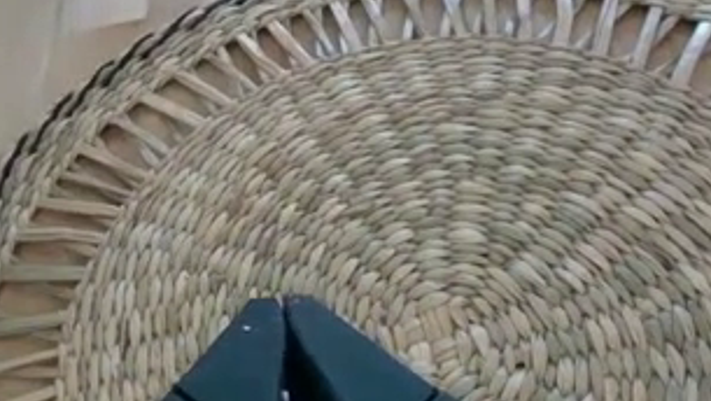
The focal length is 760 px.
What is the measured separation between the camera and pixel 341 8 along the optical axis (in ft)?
1.065

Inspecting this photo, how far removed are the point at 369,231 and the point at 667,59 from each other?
0.126 m

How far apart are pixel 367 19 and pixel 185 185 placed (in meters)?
0.104

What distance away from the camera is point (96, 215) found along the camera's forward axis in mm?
281

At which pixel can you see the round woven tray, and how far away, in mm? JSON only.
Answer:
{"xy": [514, 220], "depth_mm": 262}

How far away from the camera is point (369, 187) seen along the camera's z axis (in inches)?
10.76

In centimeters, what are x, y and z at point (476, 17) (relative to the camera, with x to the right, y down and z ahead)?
(4.6, -7.3, 31.5)

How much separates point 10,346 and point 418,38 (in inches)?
7.79

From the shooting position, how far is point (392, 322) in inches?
9.65

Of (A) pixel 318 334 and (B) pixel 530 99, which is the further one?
(B) pixel 530 99

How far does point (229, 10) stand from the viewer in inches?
13.27

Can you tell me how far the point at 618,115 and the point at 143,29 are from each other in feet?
0.686

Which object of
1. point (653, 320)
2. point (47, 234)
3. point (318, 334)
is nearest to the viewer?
point (318, 334)

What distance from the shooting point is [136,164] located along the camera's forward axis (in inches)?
11.57

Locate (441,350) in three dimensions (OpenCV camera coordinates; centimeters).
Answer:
(2.5, 4.6, 23.8)

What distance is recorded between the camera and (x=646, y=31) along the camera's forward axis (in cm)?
30.2

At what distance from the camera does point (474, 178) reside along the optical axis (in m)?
0.272

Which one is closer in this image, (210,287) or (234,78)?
(210,287)
